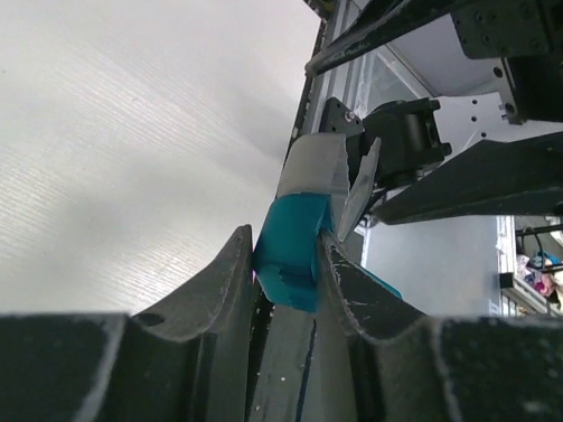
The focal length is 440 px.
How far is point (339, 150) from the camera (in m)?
0.155
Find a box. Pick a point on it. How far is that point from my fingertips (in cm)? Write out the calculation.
Where the fingertips would meet: pixel (286, 236), depth ~ 14.9 cm
Box: pixel (290, 249), depth ~ 13.3 cm
Ahead = object depth - fingertip depth = 13.3 - 14.9 = -1.6 cm
Right of the fingertips ~ 0.2 cm
Down from the fingertips ~ 0.2 cm
Straight-line distance = sqrt(ahead**2 + right**2 + down**2) = sqrt((-1.6)**2 + 0.2**2 + 0.2**2) = 1.6 cm
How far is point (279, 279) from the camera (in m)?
0.136
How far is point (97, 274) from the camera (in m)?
0.332
